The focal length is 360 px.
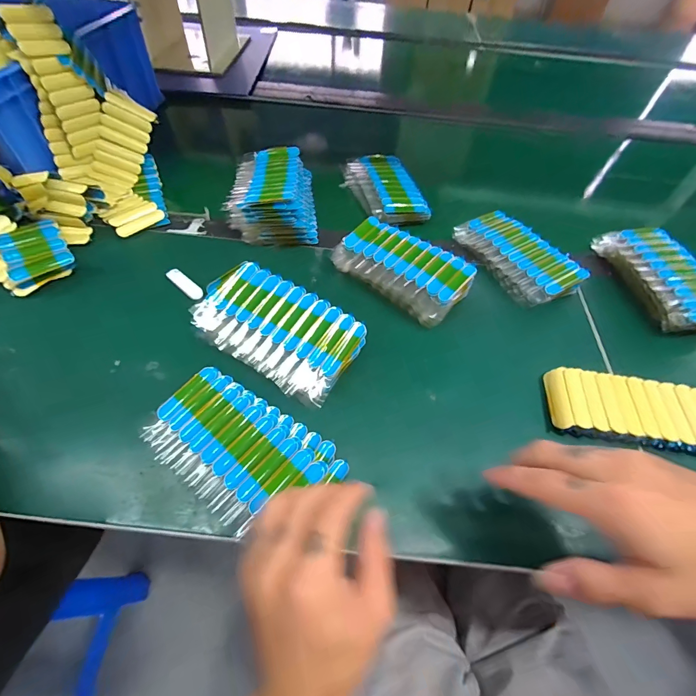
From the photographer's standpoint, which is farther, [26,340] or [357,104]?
[357,104]

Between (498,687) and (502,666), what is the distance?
3.0 cm

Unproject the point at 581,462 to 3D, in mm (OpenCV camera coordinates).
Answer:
(145, 71, 223)

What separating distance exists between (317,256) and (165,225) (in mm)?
214

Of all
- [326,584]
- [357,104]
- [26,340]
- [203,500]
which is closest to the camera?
[326,584]

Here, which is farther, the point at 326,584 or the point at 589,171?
the point at 589,171

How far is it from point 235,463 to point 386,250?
28.8 cm

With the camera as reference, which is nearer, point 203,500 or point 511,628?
point 203,500

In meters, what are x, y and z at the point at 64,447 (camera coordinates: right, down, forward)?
(-0.289, 0.102, 0.365)

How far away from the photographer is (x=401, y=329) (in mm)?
409

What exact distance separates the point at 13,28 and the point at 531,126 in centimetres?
206.3

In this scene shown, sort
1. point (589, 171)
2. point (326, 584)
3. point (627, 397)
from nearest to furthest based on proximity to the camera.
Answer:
point (326, 584) < point (627, 397) < point (589, 171)

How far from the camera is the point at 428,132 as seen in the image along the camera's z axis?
1979 millimetres

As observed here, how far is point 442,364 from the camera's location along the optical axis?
39.4cm

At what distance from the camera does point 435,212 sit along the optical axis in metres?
1.964

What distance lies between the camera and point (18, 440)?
13.74 inches

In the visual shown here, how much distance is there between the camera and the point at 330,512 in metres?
0.209

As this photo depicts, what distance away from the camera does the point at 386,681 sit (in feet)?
1.239

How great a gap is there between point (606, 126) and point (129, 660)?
2443 millimetres

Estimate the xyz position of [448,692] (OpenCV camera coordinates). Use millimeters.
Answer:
(105, 359, 374)

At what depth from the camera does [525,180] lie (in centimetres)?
194.6

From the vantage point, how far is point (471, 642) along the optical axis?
0.432 meters

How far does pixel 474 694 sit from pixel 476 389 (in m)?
0.350
